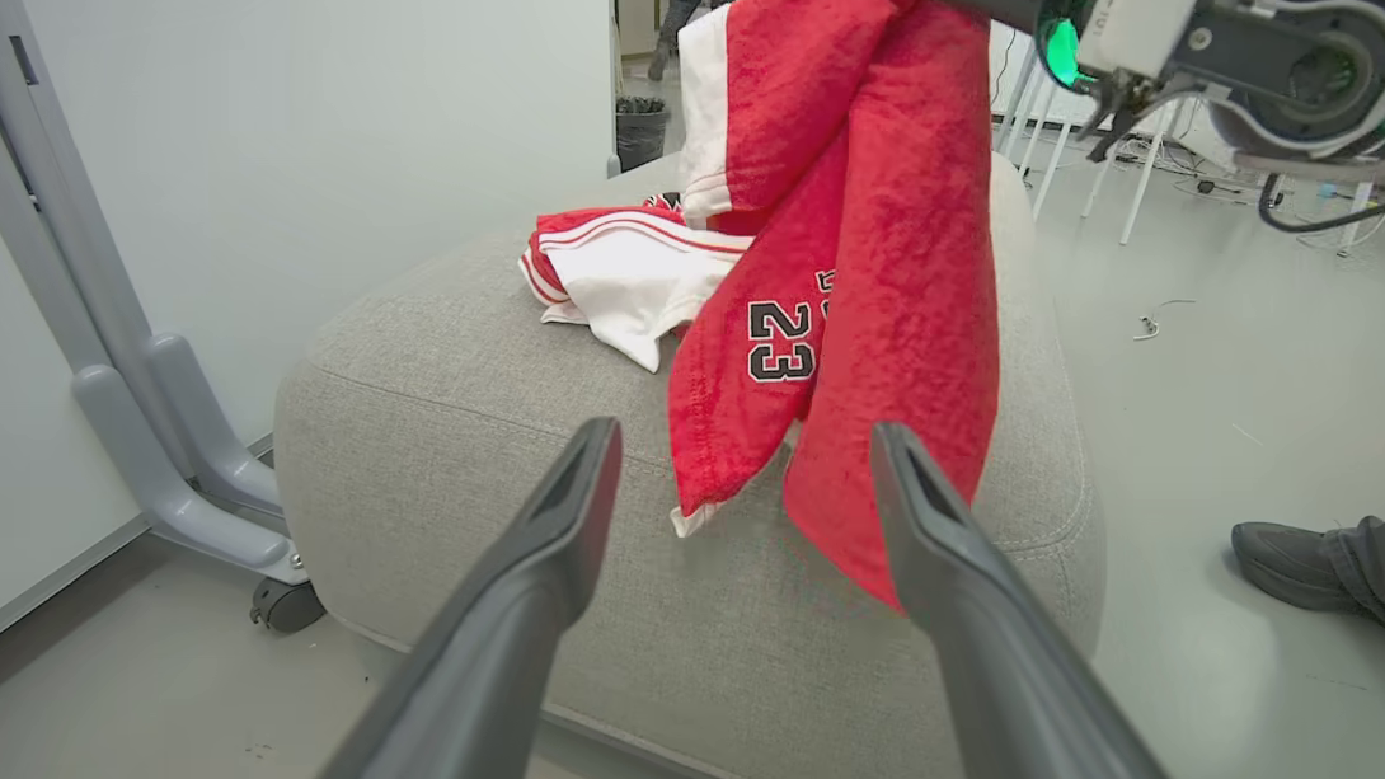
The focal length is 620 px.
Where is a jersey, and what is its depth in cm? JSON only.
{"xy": [891, 223], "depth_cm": 24.0}
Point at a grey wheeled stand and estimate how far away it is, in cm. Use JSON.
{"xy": [168, 475], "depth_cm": 59.2}
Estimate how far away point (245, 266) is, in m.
0.647
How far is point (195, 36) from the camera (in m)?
0.546
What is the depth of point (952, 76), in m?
0.232
